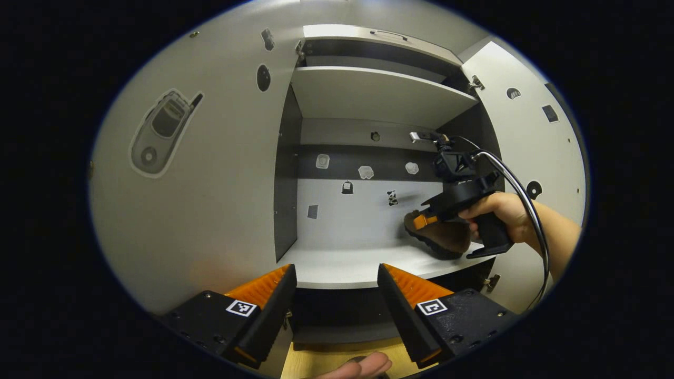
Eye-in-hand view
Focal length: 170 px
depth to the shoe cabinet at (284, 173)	13.2 in
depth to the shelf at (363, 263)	11.7 in
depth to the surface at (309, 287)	8.4 in
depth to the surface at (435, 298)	2.9 in
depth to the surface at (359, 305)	13.9 in
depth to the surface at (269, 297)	3.4 in
